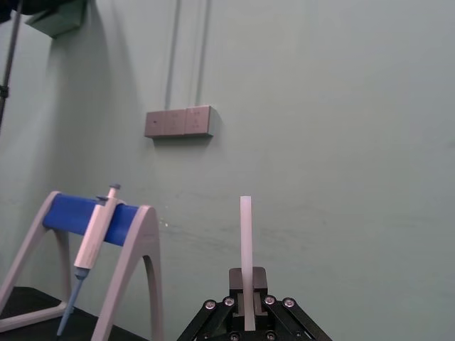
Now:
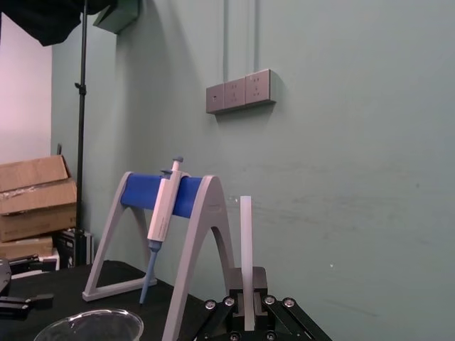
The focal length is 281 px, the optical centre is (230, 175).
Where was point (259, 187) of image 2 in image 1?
[190, 214]
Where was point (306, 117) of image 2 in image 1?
[238, 154]
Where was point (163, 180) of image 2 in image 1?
[97, 206]
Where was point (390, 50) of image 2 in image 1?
[310, 109]
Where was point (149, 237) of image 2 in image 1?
[76, 264]
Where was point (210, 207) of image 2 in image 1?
[144, 237]
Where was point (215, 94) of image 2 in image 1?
[155, 119]
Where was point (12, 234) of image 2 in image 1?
out of view
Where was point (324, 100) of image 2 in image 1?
[255, 141]
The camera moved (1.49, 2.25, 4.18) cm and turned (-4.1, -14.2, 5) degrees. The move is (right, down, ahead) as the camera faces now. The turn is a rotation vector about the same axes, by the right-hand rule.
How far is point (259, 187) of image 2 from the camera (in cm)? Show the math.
Same point in image 1: (190, 214)
Lens distortion: small
Without the rotation = (190, 214) rotated by (4.1, 14.2, -5) degrees = (263, 194)
Parallax in y = 194 - 187 = 7 px, too small to triangulate
Depth by eye ≈ 83.4 cm
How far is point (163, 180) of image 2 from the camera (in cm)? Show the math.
Same point in image 1: (97, 206)
Lens distortion: small
Without the rotation = (97, 206) rotated by (4.1, 14.2, -5) degrees = (177, 192)
Parallax in x = 177 - 163 = 14 px
Pixels from centre = 177 - 230 = -53 px
Depth = (focal length · move right - pixels from centre · move ahead) / parallax = (281 · 1.49 - (-53) · 4.18) / 14 = (418.69 - (-221.54)) / 14 = 640.23 / 14 = 45.7 cm
